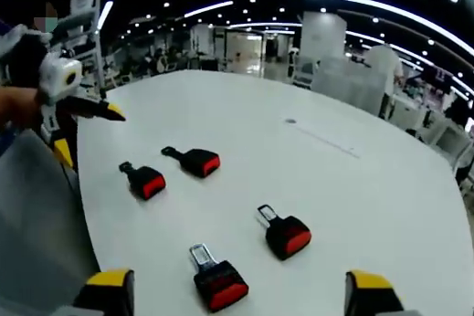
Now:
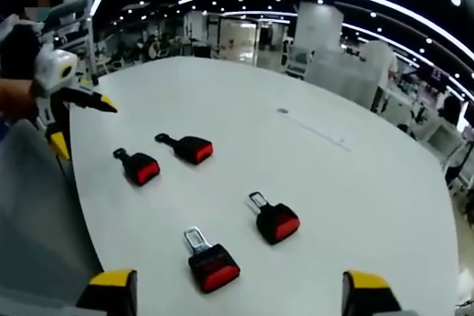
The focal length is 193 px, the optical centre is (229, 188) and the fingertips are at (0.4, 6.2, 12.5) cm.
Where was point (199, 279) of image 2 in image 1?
[205, 297]
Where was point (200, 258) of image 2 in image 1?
[206, 276]
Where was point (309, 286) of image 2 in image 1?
[321, 301]
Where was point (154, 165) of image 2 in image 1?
[160, 179]
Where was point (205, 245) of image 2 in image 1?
[211, 261]
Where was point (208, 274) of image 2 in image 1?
[214, 292]
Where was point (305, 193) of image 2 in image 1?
[315, 203]
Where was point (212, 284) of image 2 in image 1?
[219, 303]
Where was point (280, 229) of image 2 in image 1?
[291, 243]
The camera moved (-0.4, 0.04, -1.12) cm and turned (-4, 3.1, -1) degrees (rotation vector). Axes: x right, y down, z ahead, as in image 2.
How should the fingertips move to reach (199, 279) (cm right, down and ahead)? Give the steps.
In image 1: (205, 297)
Lens distortion: too large to triangulate
Estimated depth ≈ 20.1 cm
Right of the camera ≈ -3.4 cm
Down from the camera ≈ 10.2 cm
Offset = (right, down, depth) − fingertips = (-3.4, 10.2, 20.1) − (0.4, 6.2, 12.5) = (-3.8, 4.0, 7.6) cm
Between the fingers? no
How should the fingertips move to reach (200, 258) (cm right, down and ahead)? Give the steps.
In image 1: (206, 276)
Lens distortion: small
With the camera's turn undone = (206, 276) rotated by (4, -3.1, 1) degrees = (195, 260)
Shift in x = 195 − 200 = -5 px, too small to triangulate
Estimated depth ≈ 21.4 cm
Right of the camera ≈ -3.4 cm
Down from the camera ≈ 8.2 cm
Offset = (right, down, depth) − fingertips = (-3.4, 8.2, 21.4) − (0.4, 6.2, 12.5) = (-3.8, 2.0, 8.9) cm
Between the fingers? no
